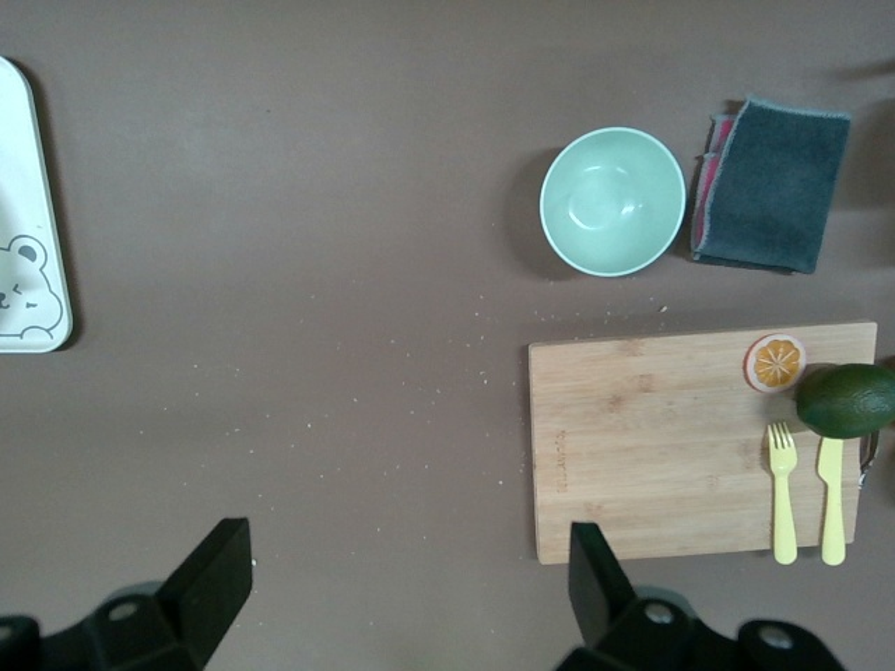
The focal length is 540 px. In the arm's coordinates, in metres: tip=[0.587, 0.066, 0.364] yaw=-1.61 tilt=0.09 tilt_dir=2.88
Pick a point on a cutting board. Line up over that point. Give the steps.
Cutting board: at (650, 443)
Spot straight below the gripper: (442, 323)
Offset right in the picture ≈ 0.203 m
Offset up in the picture ≈ -0.121 m
Picture right, in the arm's axes = (cos(yaw), sin(yaw)) = (cos(-1.61), sin(-1.61)) = (-0.039, -0.999)
Picture up, in the arm's axes = (-sin(yaw), cos(yaw)) = (0.999, -0.039)
Move = offset right × picture right + offset up × picture up = 0.203 × (-0.039, -0.999) + (-0.121) × (0.999, -0.039) = (-0.129, -0.198) m
Goal = tip + move = (0.587, 0.066) + (-0.129, -0.198) = (0.458, -0.132) m
Distance to move = √((-0.129)² + (-0.198)²) = 0.236 m
Lined up before the move (within 0.02 m)? 0.236 ≥ 0.02, so no
